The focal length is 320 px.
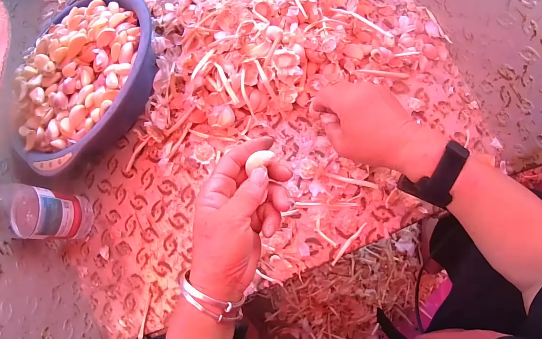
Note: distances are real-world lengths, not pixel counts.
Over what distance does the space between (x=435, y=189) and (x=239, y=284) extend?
19.5cm

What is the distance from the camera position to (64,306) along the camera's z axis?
347 millimetres

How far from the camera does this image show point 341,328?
64.5 centimetres

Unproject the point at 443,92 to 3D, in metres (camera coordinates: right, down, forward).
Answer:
(0.237, -0.117, 0.389)

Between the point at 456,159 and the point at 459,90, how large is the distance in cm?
21.1

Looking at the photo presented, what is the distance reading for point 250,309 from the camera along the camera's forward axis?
2.290 feet

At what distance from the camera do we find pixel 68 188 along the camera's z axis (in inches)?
16.96

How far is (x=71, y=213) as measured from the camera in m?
0.360

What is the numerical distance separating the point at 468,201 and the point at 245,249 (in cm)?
19.8

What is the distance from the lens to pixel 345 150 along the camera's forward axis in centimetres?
30.1

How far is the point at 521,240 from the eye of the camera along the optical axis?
0.700 ft

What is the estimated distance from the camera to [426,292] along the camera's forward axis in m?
0.635

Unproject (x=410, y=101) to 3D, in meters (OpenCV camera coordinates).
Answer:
(0.185, -0.097, 0.390)

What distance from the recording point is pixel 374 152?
0.924ft

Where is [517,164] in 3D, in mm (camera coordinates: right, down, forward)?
(329, -20, 330)
